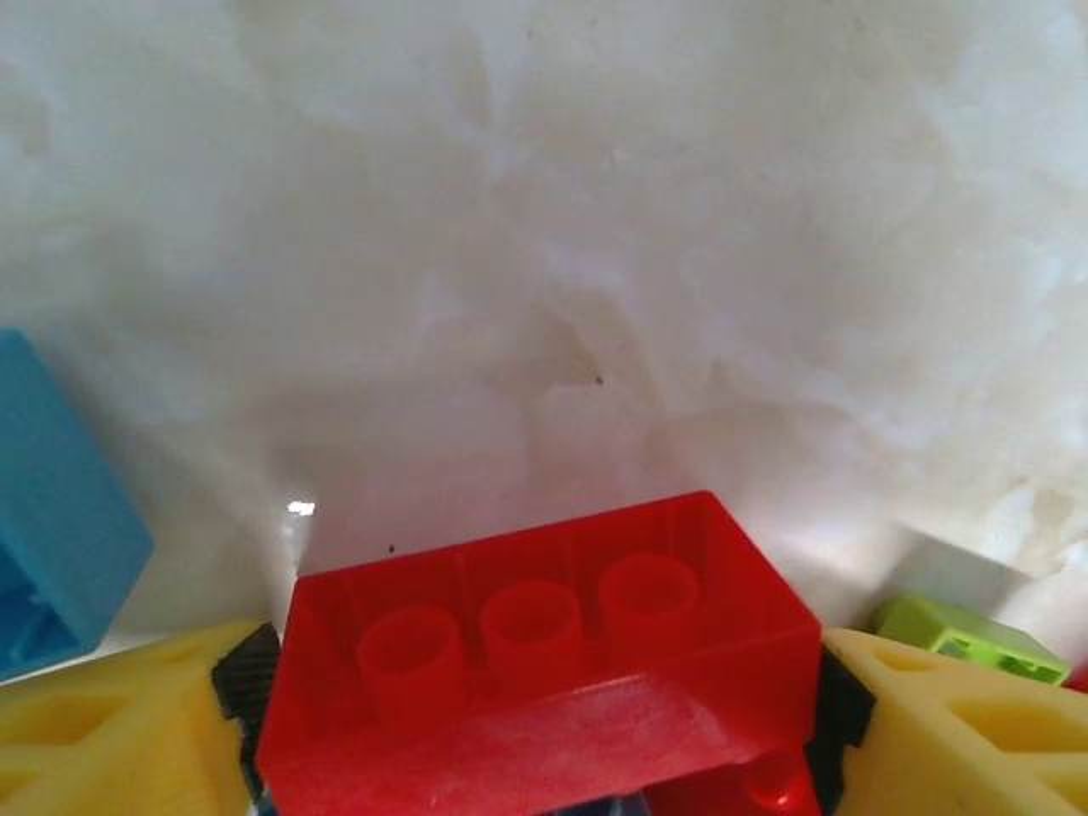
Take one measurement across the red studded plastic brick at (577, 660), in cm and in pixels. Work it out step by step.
Real span ~ 6.2 cm
Opposite edges: (265, 728), (808, 611)
Apparent span = sqrt((808 - 265)**2 + (728 - 611)**2) = 555 px
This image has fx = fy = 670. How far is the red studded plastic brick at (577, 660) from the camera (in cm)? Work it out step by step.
Depth = focal length * real span / apparent span = 670 * 6.2 / 555 = 7.5 cm
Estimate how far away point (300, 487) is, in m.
0.091
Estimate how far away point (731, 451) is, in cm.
10.2
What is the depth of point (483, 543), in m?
0.098
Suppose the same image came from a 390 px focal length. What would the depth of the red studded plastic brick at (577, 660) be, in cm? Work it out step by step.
Depth = focal length * real span / apparent span = 390 * 6.2 / 555 = 4.4 cm
